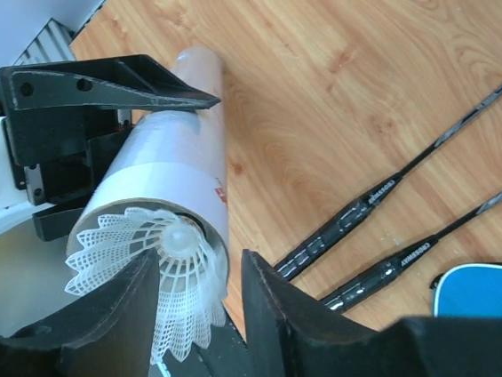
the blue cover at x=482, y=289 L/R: right
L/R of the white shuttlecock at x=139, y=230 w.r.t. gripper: left
